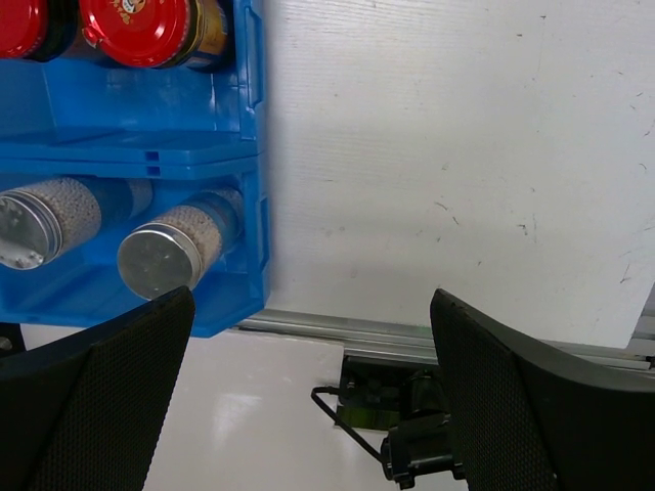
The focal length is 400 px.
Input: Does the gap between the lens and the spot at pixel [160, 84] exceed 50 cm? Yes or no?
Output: no
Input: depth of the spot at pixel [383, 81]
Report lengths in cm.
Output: The depth is 36.6 cm.
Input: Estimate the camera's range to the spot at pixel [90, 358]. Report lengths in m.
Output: Looks like 0.085 m.
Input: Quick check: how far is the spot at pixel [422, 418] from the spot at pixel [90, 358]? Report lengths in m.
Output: Approximately 0.350 m.
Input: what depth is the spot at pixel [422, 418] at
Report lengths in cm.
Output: The depth is 37.6 cm.
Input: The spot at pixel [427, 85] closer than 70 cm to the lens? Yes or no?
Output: yes
